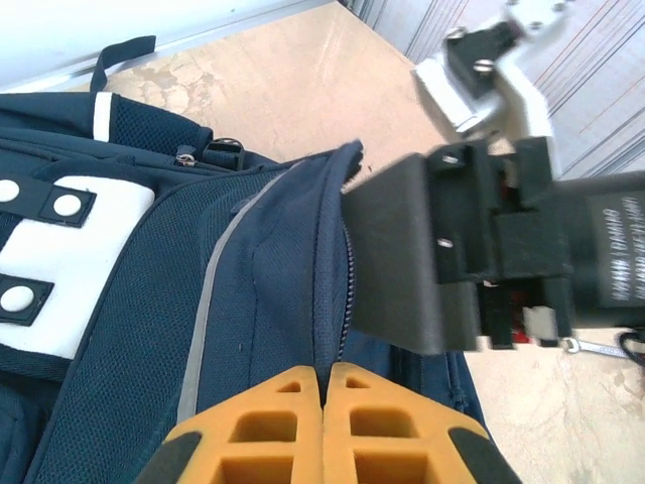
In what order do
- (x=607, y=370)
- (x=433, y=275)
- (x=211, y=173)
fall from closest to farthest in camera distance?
(x=433, y=275), (x=211, y=173), (x=607, y=370)

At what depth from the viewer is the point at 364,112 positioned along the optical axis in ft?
1.619

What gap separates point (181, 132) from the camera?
0.320 meters

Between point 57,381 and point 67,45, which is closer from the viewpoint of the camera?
point 57,381

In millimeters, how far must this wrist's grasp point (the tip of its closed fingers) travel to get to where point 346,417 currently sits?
26

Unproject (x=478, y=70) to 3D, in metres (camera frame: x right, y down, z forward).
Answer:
(0.057, -0.061, 0.139)

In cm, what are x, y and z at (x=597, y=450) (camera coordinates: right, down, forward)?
(24.8, 18.5, 34.9)

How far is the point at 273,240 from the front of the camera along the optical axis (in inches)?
4.68

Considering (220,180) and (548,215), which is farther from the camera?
(220,180)

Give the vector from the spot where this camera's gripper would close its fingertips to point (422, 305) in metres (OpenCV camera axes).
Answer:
(0.025, -0.018, 0.010)

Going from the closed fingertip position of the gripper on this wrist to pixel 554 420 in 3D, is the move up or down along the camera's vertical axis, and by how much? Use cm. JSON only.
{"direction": "down", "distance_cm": 12.7}

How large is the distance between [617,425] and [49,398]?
1.503 feet

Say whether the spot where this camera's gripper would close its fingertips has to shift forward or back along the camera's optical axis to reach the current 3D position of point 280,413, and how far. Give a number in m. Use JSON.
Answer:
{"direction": "back", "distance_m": 0.022}

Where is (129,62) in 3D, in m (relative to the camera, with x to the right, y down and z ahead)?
(-0.207, -0.196, 0.427)

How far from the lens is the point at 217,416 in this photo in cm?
6.8

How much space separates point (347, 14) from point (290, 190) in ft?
1.914

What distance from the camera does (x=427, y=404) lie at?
71 mm

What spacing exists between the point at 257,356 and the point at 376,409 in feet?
0.198

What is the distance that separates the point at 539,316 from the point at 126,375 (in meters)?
0.173

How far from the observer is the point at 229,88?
44.9 cm

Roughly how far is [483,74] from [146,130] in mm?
262

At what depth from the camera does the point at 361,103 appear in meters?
0.501

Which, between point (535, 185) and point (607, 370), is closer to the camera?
point (535, 185)

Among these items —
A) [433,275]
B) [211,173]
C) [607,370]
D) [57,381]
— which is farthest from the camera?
[607,370]

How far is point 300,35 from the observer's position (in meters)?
0.538

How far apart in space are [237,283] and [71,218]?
157 millimetres

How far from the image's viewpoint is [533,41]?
13.5 cm
